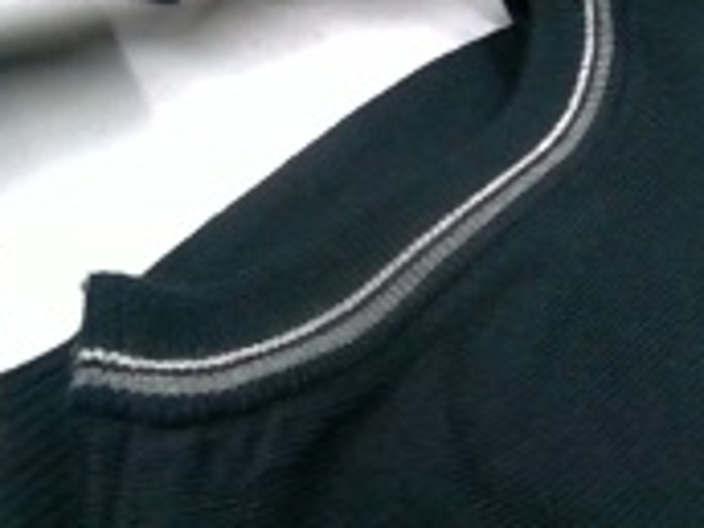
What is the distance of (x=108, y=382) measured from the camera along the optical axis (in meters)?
0.143

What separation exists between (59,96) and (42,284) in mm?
73

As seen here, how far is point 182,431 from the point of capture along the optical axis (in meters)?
0.145

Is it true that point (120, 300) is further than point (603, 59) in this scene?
No

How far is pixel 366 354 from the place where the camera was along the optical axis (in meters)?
0.172

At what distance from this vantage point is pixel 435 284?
187 millimetres

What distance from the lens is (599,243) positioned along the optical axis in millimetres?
198

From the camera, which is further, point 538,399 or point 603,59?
point 603,59

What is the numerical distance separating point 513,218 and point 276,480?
86 millimetres

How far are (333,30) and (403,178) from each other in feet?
0.290

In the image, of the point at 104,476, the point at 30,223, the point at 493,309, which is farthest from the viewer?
the point at 30,223

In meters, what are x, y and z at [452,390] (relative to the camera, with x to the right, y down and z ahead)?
(0.019, 0.024, 0.172)

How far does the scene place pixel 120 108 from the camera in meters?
0.259

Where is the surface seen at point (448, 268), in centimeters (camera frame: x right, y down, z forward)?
(2.0, 0.1, 19.0)

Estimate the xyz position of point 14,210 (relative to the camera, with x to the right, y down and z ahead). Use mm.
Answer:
(-88, -14, 233)

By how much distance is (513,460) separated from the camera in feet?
0.530

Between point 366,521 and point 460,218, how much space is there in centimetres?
7.4

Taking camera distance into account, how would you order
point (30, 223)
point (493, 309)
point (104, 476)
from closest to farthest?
point (104, 476)
point (493, 309)
point (30, 223)

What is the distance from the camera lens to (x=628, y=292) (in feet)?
0.618

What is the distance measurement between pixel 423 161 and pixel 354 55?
70 millimetres

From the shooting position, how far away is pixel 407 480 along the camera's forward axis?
0.516 ft

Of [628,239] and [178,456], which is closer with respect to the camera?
[178,456]

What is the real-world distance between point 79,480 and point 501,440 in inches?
2.91
